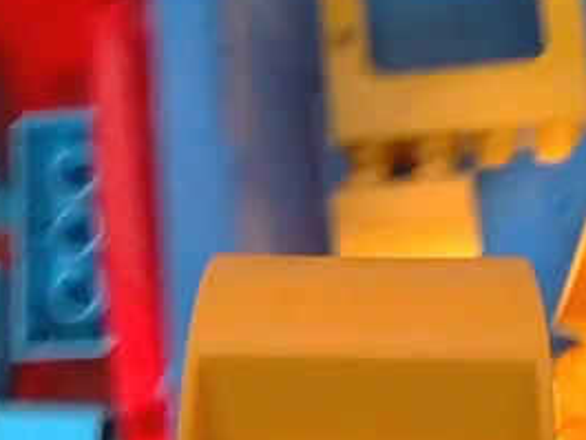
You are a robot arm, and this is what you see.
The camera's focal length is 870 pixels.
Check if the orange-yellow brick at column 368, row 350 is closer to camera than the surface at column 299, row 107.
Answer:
yes
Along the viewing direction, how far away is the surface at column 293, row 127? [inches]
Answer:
It's roughly 7.6in from the lens.
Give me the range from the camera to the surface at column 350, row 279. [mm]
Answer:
The depth is 81mm.
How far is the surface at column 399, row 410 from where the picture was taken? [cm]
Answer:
The surface at column 399, row 410 sits about 7.2cm away.
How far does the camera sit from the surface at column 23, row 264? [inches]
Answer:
The camera is 9.1in from the surface at column 23, row 264.
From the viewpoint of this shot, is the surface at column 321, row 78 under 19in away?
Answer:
yes
